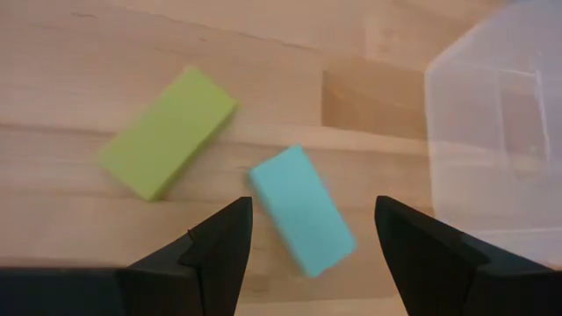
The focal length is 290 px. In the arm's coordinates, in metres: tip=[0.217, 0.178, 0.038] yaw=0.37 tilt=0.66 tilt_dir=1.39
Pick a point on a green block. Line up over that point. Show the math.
Green block: at (167, 132)
Spot straight below the gripper: (280, 212)
Gap right in the image ≈ -0.054 m
Gap up in the image ≈ 0.035 m
Image right, in the arm's axes = (cos(yaw), sin(yaw)) = (cos(0.37), sin(0.37)) = (0.932, 0.362)
Image up, in the arm's axes = (-sin(yaw), cos(yaw)) = (-0.362, 0.932)
Move = gap right * image right + gap up * image up = -0.054 * (0.932, 0.362) + 0.035 * (-0.362, 0.932) = (-0.063, 0.013) m
New position = tip + move = (0.217, 0.178) + (-0.063, 0.013) = (0.154, 0.191) m
Distance to move = sqrt((-0.063)^2 + 0.013^2) = 0.064 m
Lined up to begin with (within 0.02 m)? 0.064 >= 0.02, so no
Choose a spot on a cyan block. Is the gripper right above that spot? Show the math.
Cyan block: at (302, 209)
Spot straight below the gripper: (280, 212)
Gap right in the image ≈ 0.010 m
Gap up in the image ≈ 0.001 m
Image right, in the arm's axes = (cos(yaw), sin(yaw)) = (cos(0.37), sin(0.37)) = (0.932, 0.362)
Image up, in the arm's axes = (-sin(yaw), cos(yaw)) = (-0.362, 0.932)
Move = gap right * image right + gap up * image up = 0.010 * (0.932, 0.362) + 0.001 * (-0.362, 0.932) = (0.009, 0.005) m
New position = tip + move = (0.217, 0.178) + (0.009, 0.005) = (0.226, 0.183) m
Distance to move = sqrt(0.009^2 + 0.005^2) = 0.010 m
Lined up (within 0.02 m)? 0.010 < 0.02, so yes
